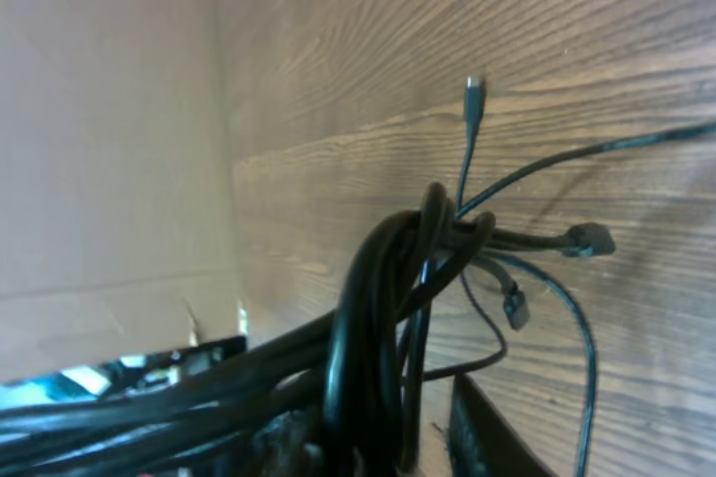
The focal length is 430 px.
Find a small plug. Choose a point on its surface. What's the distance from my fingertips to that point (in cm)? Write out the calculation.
Where the fingertips would meet: pixel (407, 394), depth ≈ 9.5 cm
Small plug: pixel (515, 305), depth ≈ 30.0 cm
Forward = object depth - fingertip depth = 30.0 - 9.5 = 20.5 cm
Right of the fingertips ≈ 7.5 cm
Down from the fingertips ≈ 1.3 cm
Straight-line distance = √(forward² + right² + down²) = √(20.5² + 7.5² + 1.3²) = 21.9 cm
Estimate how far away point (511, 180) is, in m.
0.29
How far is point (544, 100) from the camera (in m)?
0.27
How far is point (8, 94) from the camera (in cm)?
71.3
